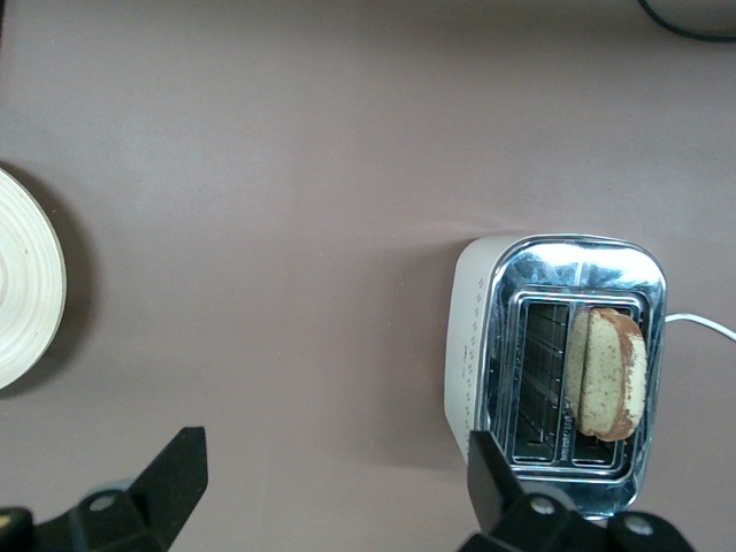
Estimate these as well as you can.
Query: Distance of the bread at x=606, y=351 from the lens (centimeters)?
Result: 35.0 cm.
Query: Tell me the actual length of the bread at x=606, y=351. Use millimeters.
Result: 104 mm.
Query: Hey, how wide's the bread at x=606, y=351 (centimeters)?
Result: 5.9 cm.
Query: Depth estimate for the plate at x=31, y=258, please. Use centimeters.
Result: 50.0 cm.
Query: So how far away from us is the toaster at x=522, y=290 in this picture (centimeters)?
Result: 36.5 cm.
